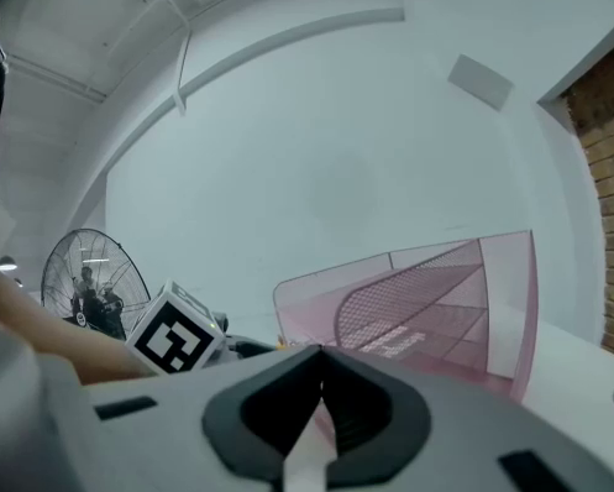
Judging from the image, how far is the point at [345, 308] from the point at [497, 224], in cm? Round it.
67 centimetres.

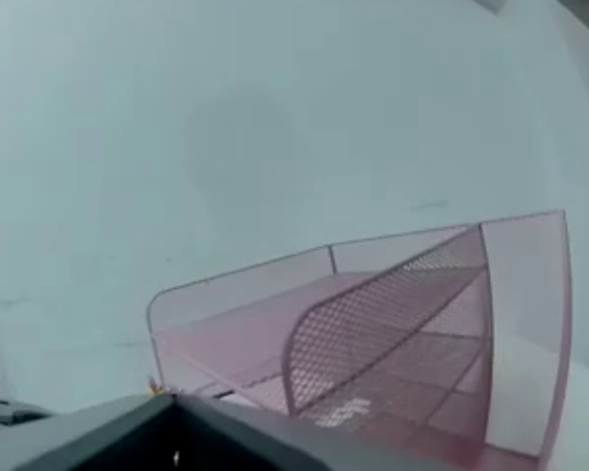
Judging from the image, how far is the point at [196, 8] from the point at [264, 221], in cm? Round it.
52 centimetres.

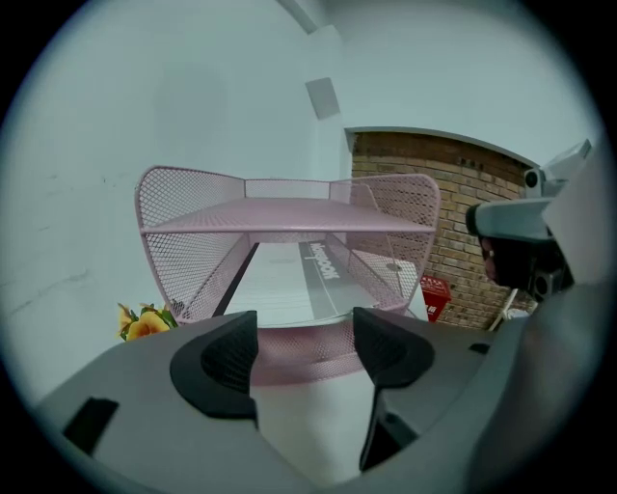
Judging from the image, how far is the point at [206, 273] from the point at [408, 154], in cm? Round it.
106 centimetres.

